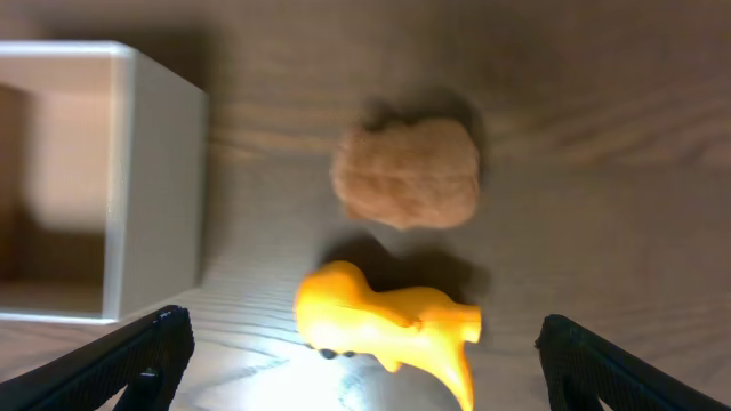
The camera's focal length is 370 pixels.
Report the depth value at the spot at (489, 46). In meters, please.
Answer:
Maybe 0.318 m.
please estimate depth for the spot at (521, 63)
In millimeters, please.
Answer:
315 mm or so.
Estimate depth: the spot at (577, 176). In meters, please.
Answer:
About 0.309 m.
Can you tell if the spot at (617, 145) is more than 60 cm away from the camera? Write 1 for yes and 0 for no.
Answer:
0
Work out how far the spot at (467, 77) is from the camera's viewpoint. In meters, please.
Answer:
0.319 m.
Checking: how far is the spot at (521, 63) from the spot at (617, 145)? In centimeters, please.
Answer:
~10.5 cm
